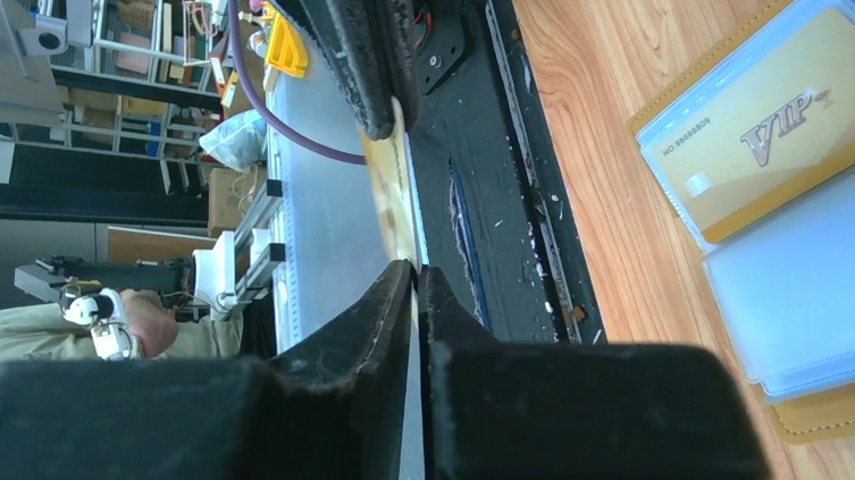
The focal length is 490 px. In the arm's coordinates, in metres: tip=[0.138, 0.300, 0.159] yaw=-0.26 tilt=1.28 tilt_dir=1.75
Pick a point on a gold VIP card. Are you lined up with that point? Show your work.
Gold VIP card: pixel (771, 132)
Going straight down, the gripper lands at: (678, 281)
Gap right in the picture ≈ 0.052 m
Gap up in the picture ≈ 0.056 m
Picture right, in the arm's axes = (cos(yaw), sin(yaw)) = (cos(-0.26), sin(-0.26)) = (0.966, -0.257)
Picture up, in the arm's axes = (-sin(yaw), cos(yaw)) = (0.257, 0.966)
Move = gap right × picture right + gap up × picture up = 0.052 × (0.966, -0.257) + 0.056 × (0.257, 0.966) = (0.065, 0.041) m
Target = tip + move = (0.138, 0.300) + (0.065, 0.041) = (0.203, 0.341) m
Length of the move = √(0.065² + 0.041²) = 0.077 m
Lined up (within 0.02 m)? 0.077 ≥ 0.02, so no
